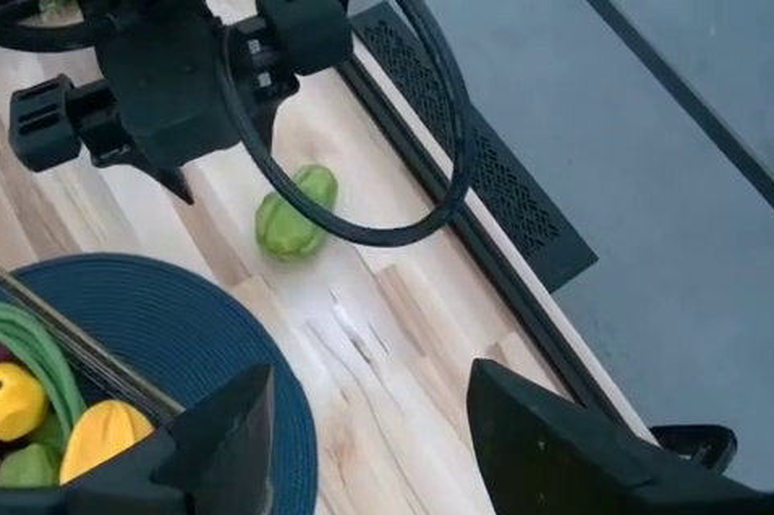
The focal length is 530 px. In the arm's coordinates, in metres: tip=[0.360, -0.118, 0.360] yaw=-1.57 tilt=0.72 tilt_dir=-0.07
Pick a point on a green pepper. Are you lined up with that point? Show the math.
Green pepper: at (289, 235)
Going straight down, the gripper lands at: (310, 465)
Offset right in the picture ≈ -0.023 m
Offset up in the picture ≈ 0.188 m
Picture right, in the arm's axes = (cos(yaw), sin(yaw)) = (cos(-1.57), sin(-1.57)) = (0.001, -1.000)
Picture up, in the arm's axes = (-sin(yaw), cos(yaw)) = (1.000, 0.001)
Move = offset right * picture right + offset up * picture up = -0.023 * (0.001, -1.000) + 0.188 * (1.000, 0.001) = (0.188, 0.023) m
Goal = tip + move = (0.360, -0.118) + (0.188, 0.023) = (0.548, -0.095) m
Length of the move = sqrt(0.188^2 + 0.023^2) = 0.189 m
Lined up (within 0.02 m)? 0.189 >= 0.02, so no
